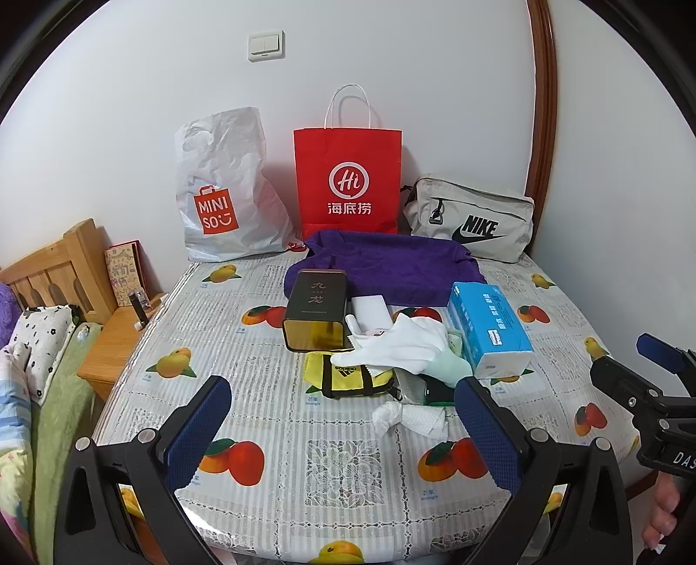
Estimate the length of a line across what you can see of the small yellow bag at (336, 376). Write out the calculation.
True span ≈ 10.2 cm
Opposite edges: (304, 368), (388, 391)
Span in the image = √((388 - 304)² + (391 - 368)²) = 87 px
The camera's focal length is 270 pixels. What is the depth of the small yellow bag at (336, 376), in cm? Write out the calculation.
Depth = focal length × true span / span in the image = 270 × 10.2 / 87 = 31.7 cm
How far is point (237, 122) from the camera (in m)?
0.373
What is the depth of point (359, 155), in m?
0.494
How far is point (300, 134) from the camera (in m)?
0.470
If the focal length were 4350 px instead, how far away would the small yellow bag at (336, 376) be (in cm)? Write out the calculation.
Depth = focal length × true span / span in the image = 4350 × 10.2 / 87 = 510.0 cm
